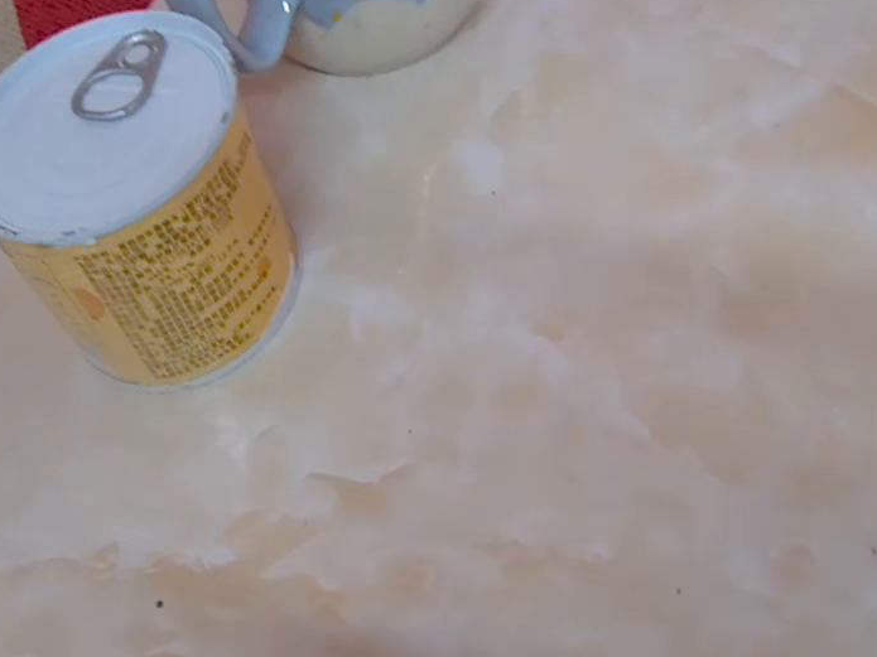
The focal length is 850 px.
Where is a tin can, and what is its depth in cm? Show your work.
Pixel: (109, 168)
Edge pixels: (3, 249), (261, 162)
Apparent span = √((261 − 3)² + (249 − 162)²) = 272 px
Actual span ≈ 6.6 cm
Distance = focal length × actual span / apparent span = 850 × 6.6 / 272 = 20.6 cm
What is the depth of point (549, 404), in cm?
21.7
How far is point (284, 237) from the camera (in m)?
0.243
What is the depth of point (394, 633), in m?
0.197
